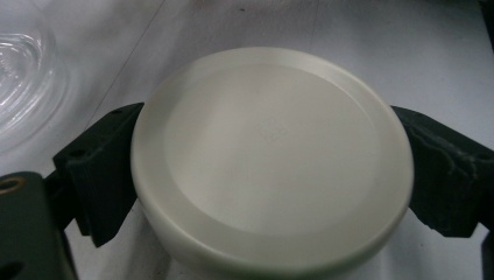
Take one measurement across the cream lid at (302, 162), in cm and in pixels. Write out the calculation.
Actual span ≈ 7.9 cm
Edges: (132, 162), (413, 162)
Apparent span = 413 - 132 = 281 px
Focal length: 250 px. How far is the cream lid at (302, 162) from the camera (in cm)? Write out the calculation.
Distance = focal length · actual span / apparent span = 250 · 7.9 / 281 = 7.0 cm
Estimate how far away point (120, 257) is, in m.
0.093
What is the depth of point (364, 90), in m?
0.085
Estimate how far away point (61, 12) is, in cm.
14.5
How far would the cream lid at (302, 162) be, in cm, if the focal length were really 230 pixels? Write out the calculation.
Distance = focal length · actual span / apparent span = 230 · 7.9 / 281 = 6.5 cm
